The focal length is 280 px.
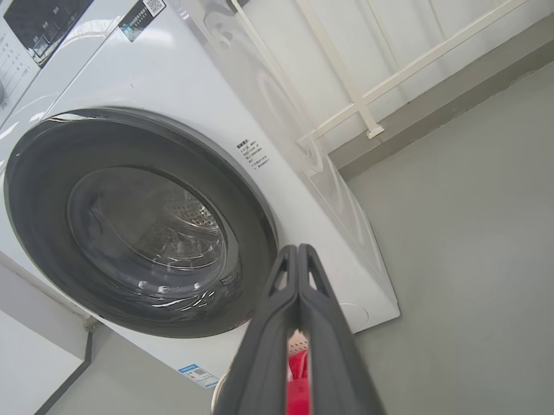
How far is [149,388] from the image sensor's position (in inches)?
43.04

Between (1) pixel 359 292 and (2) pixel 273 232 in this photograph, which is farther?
(1) pixel 359 292

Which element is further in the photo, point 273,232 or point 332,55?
point 332,55

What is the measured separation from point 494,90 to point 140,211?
1.334 m

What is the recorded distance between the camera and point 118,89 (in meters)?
0.430

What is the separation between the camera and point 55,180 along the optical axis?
490mm

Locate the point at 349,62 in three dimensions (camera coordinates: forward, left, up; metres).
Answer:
(1.338, -0.333, 0.665)

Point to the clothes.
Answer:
(298, 391)

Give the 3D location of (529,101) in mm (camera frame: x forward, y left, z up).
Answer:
(935, -860, 366)

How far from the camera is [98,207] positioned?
1.822 ft

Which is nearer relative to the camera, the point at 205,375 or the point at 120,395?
the point at 205,375

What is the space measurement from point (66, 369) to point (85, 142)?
177.2 centimetres

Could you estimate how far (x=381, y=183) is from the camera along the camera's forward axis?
1.157m

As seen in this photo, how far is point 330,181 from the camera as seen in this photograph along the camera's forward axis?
0.722m

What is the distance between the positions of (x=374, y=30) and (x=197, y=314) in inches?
52.85

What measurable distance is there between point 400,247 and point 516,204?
29.6cm

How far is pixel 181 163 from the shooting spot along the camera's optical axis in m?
0.432

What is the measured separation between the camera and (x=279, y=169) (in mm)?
462
